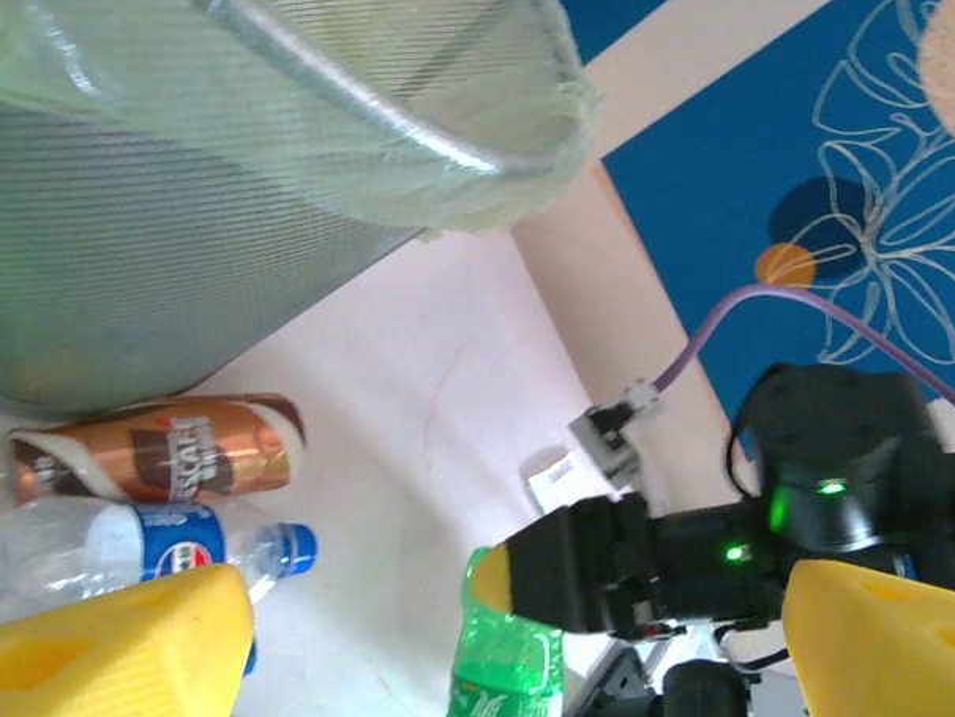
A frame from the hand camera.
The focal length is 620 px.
which direction should the robot hand go, and how much, to face the green bottle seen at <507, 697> straight on
Use cm. Tell me briefly. -> Approximately 0 cm left and 21 cm down.
gripper pushed 7.1 cm where it points... still short of the green bottle? Return a boolean. -> True
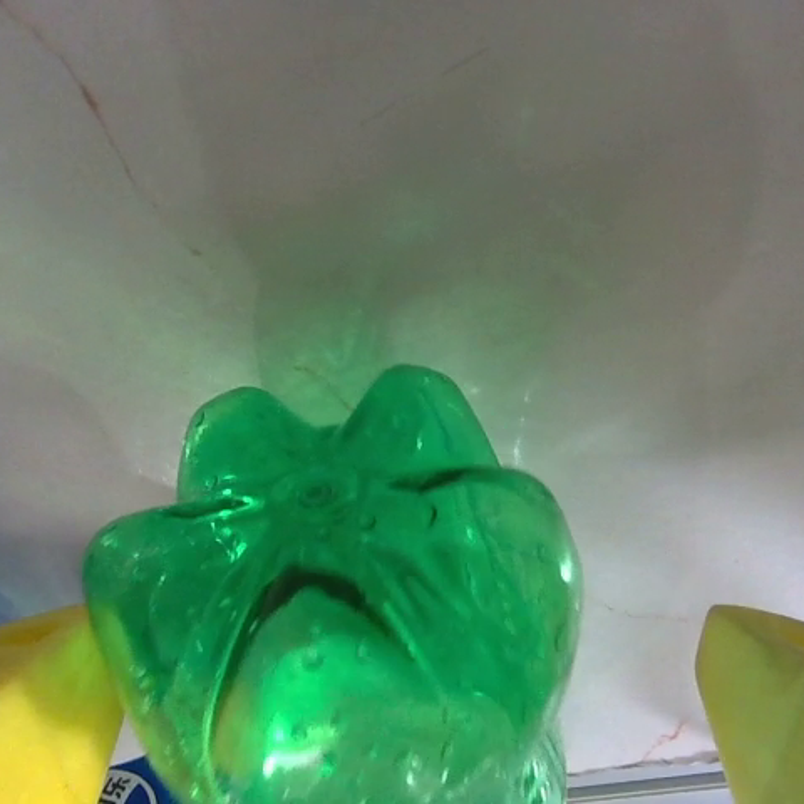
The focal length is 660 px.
which direction should the robot hand go, and how much, to face the blue label seen at <133, 778> straight on
Use cm. Tell me briefly. -> Approximately 7 cm left and 8 cm down.
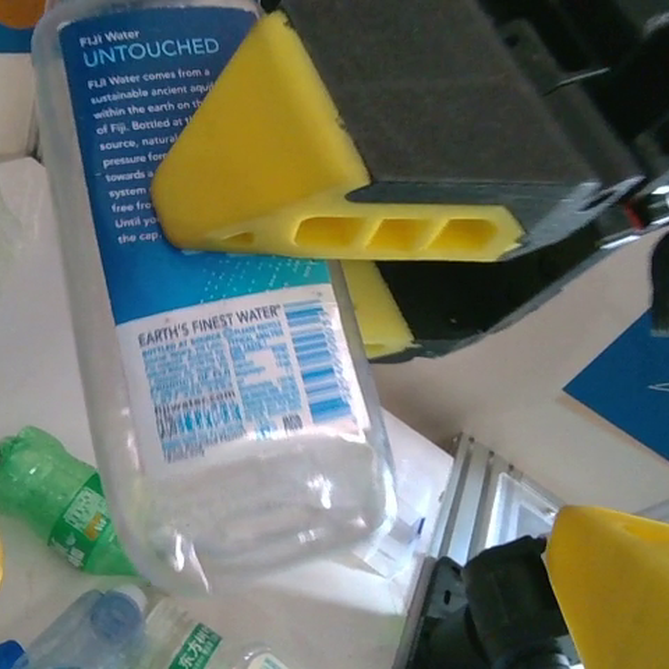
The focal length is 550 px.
which direction should the robot hand go, and how much, to face the blue label seen at <142, 68> straight on
Use cm. Tell me briefly. -> Approximately 2 cm left and 7 cm up.
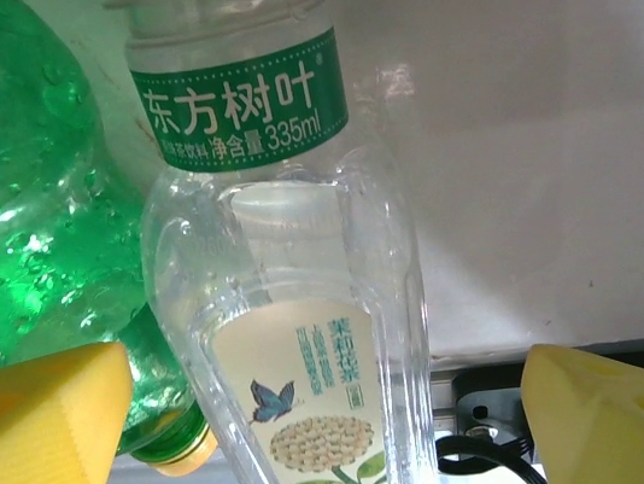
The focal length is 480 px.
which direction should the robot hand go, and how much, to face the yellow cap straight on
Use cm. Tell me briefly. -> Approximately 5 cm left and 8 cm down.
